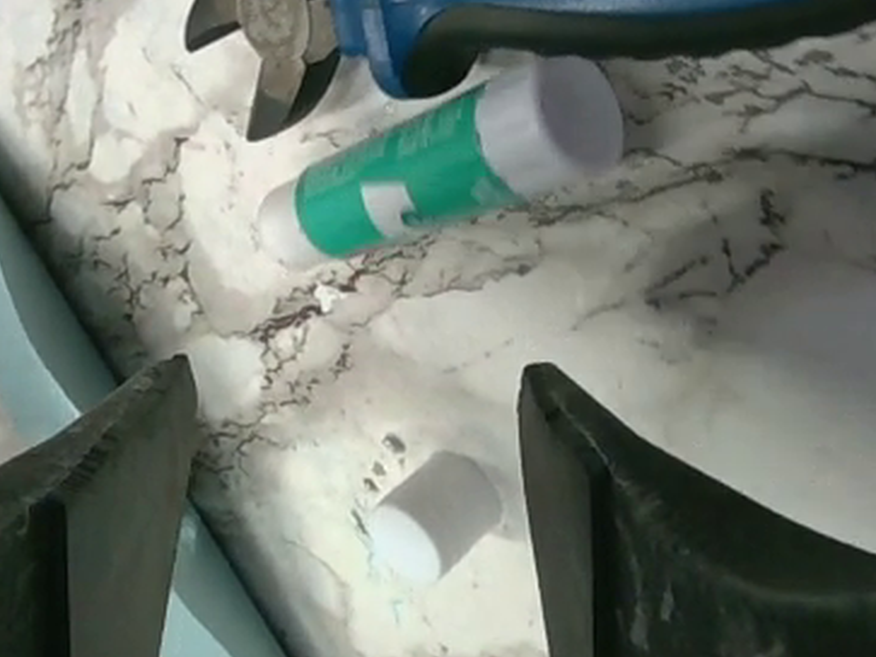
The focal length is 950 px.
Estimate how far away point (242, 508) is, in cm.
28.0
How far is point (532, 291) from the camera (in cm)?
16.9
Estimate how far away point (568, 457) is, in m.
0.11
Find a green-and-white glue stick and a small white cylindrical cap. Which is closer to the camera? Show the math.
Green-and-white glue stick: at (445, 158), depth ~ 14.2 cm
Small white cylindrical cap: at (433, 515), depth ~ 18.9 cm
Compare the depths: 14.2 < 18.9
Answer: green-and-white glue stick
